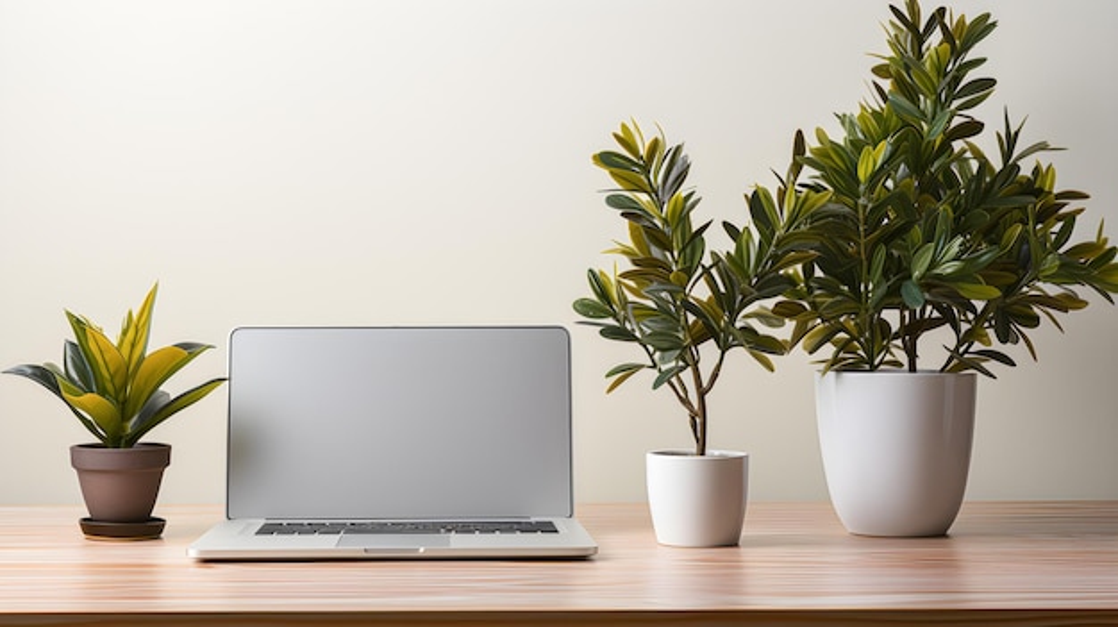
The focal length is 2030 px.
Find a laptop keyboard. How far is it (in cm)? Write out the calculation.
Pixel: (406, 527)
Opposite edges: (259, 531), (552, 524)
Span in pixels = √((552 - 259)² + (531 - 524)²) = 293 px
Real span ≈ 26.8 cm
Distance from the camera = focal length × real span / span in pixels = 2030 × 26.8 / 293 = 185.7 cm
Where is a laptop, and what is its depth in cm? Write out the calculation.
Pixel: (399, 445)
Opposite edges: (231, 449), (570, 442)
Span in pixels = √((570 - 231)² + (449 - 442)²) = 339 px
Real span ≈ 32.5 cm
Distance from the camera = focal length × real span / span in pixels = 2030 × 32.5 / 339 = 194.6 cm
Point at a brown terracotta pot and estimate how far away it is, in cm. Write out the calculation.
Pixel: (120, 479)
Opposite edges: (79, 481), (161, 477)
Span in pixels = √((161 - 79)² + (481 - 477)²) = 82 px
Real span ≈ 7.6 cm
Distance from the camera = focal length × real span / span in pixels = 2030 × 7.6 / 82 = 188.1 cm
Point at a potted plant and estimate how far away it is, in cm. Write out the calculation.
Pixel: (684, 324)
Opposite edges: (659, 134), (709, 542)
Span in pixels = √((709 - 659)² + (542 - 134)²) = 411 px
Real span ≈ 37.5 cm
Distance from the camera = focal length × real span / span in pixels = 2030 × 37.5 / 411 = 185.2 cm
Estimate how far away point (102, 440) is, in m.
1.90
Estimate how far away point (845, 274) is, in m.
1.87
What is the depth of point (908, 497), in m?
1.86
